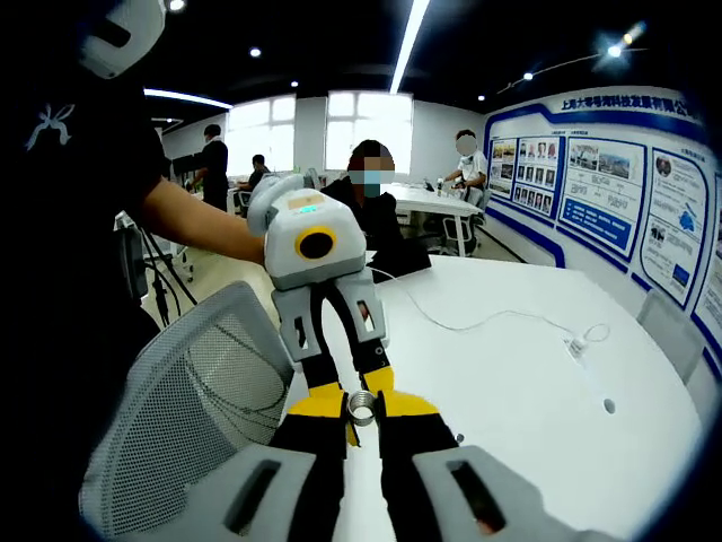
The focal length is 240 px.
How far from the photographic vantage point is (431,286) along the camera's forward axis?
0.628 meters

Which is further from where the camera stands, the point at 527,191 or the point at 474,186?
the point at 527,191

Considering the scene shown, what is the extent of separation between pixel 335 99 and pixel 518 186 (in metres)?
3.723

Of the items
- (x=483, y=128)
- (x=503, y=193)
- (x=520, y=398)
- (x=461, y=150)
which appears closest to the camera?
(x=520, y=398)

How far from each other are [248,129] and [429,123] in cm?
376.6

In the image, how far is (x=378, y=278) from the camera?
63.2 cm

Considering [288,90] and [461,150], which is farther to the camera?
[288,90]

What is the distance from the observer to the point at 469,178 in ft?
7.934

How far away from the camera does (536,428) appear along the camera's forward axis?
0.780ft

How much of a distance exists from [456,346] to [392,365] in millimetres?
138

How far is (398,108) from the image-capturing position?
146.34 inches

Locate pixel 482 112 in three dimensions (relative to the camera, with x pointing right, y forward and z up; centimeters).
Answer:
(236.3, 348.0, 337.4)

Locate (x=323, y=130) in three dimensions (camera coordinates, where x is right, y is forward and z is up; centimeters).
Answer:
(-82.6, 399.4, 295.5)

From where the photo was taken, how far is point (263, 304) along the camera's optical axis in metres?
1.868

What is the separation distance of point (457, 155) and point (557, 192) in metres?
2.477

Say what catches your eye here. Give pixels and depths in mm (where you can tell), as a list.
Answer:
- spring (362, 407): 109 mm
- mesh chair (193, 407)

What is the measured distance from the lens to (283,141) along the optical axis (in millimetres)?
4089

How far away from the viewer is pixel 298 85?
11.301 ft
